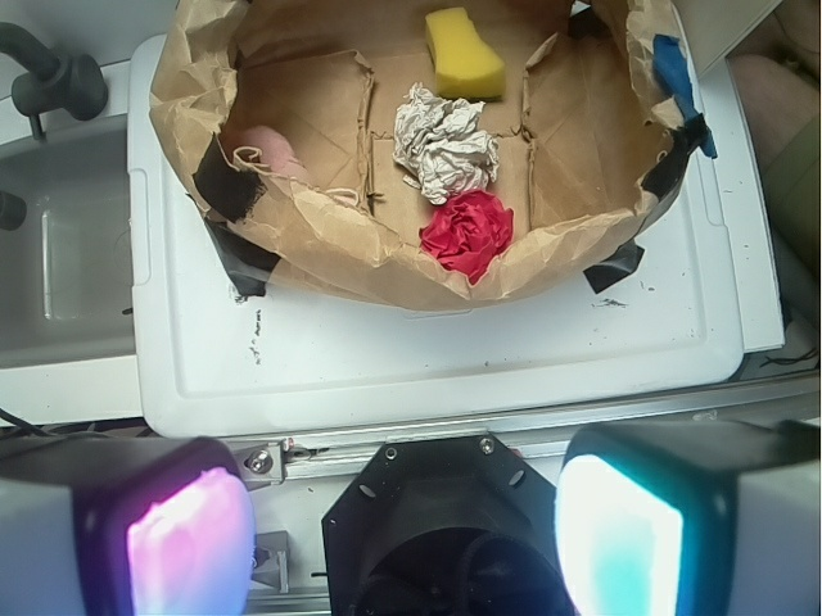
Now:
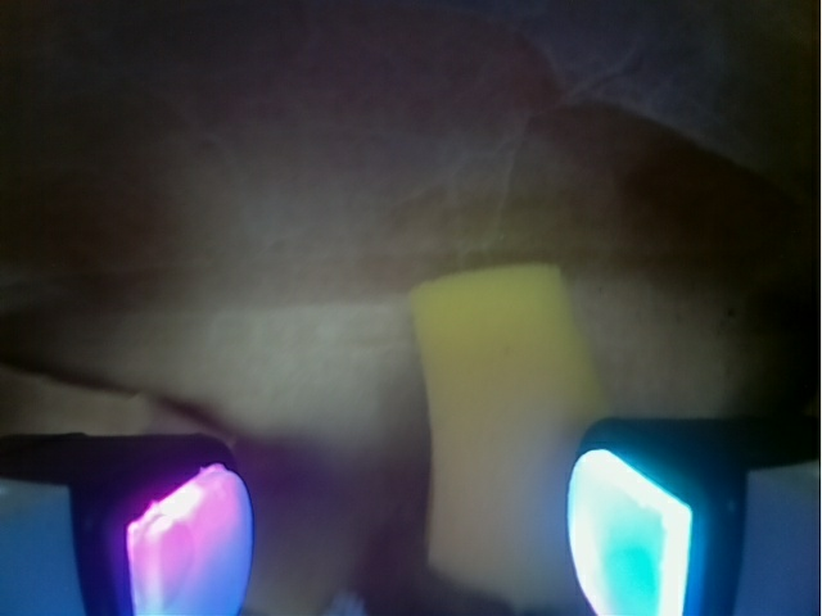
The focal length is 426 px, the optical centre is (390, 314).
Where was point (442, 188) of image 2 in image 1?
out of view
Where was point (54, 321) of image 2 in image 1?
[306, 53]
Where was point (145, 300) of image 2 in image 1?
[339, 44]
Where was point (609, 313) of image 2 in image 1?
[490, 39]
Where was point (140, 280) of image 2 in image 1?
[338, 36]
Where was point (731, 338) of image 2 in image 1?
[533, 44]
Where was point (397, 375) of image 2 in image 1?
[423, 60]
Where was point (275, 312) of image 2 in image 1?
[382, 45]
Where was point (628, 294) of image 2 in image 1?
[496, 33]
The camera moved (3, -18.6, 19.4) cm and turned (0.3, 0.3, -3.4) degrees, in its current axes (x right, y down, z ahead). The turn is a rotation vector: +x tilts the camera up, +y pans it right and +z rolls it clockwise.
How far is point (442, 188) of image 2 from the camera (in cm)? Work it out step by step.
Match in image 1: out of view, so can't triangulate
Depth ≈ 8.5 cm
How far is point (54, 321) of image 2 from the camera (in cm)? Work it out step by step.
Match in image 1: (306, 53)
Lens distortion: too large to triangulate
Depth ≈ 9.5 cm
